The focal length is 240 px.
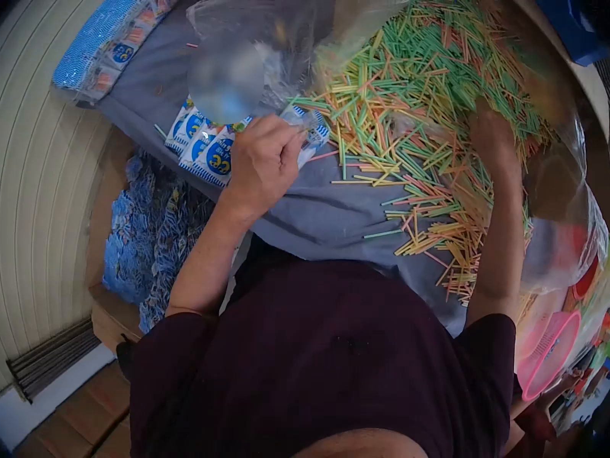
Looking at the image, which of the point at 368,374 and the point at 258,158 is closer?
the point at 258,158

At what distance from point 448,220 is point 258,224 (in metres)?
0.31

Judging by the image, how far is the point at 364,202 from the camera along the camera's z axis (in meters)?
0.34

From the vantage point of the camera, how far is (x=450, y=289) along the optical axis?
0.36 metres

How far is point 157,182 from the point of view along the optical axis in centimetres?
60.4

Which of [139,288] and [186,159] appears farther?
[139,288]

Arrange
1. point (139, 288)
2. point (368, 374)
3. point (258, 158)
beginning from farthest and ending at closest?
point (139, 288) → point (368, 374) → point (258, 158)

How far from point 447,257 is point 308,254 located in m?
0.25

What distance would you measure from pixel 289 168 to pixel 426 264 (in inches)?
10.82

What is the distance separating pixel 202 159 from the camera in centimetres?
29.9

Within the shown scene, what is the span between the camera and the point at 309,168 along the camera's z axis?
340 millimetres

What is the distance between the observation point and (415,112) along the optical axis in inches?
11.79

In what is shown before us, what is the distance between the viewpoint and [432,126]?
12.11 inches

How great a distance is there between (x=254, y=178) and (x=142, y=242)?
0.62 meters

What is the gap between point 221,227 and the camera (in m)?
0.27

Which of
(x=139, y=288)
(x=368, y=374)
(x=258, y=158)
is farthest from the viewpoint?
(x=139, y=288)

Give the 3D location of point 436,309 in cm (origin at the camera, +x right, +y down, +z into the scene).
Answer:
(23.7, 14.3, 35.7)

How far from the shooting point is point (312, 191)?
13.52 inches

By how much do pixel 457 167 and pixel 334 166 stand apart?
21.3 centimetres

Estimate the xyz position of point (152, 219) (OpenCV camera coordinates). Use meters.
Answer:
(-0.472, -0.031, 0.622)

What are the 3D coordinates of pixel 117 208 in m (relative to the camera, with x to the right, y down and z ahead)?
(-0.606, -0.069, 0.584)

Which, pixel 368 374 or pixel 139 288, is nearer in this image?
pixel 368 374

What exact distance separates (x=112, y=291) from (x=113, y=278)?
0.175ft
